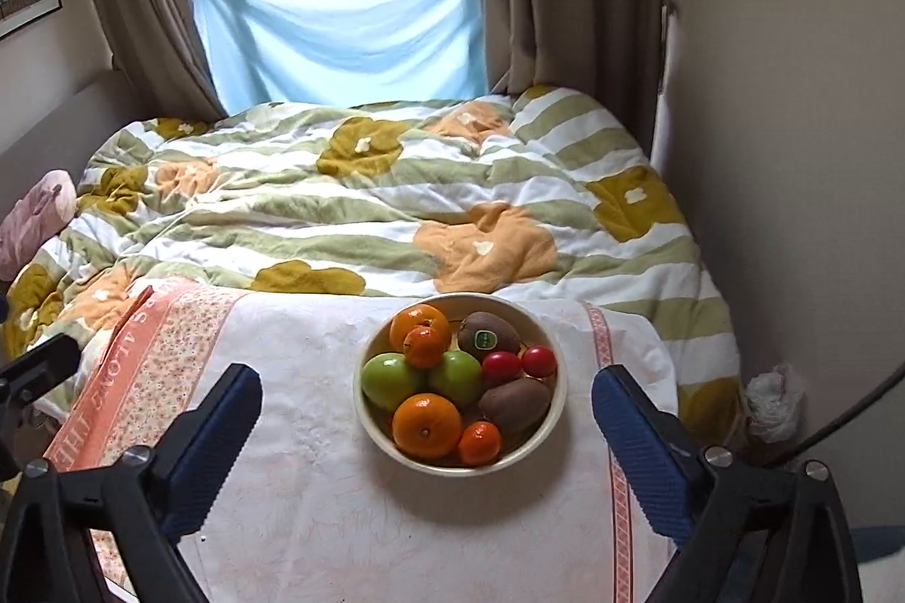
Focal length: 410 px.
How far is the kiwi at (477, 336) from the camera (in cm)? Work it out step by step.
Actual span ≈ 5.7 cm
Edge pixels: (457, 340), (514, 329)
Apparent span = √((514 - 457)² + (340 - 329)²) = 58 px
Depth = focal length · actual span / apparent span = 410 · 5.7 / 58 = 40.3 cm
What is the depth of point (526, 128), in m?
1.110
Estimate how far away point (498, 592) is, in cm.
24.0
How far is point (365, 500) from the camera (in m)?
0.313
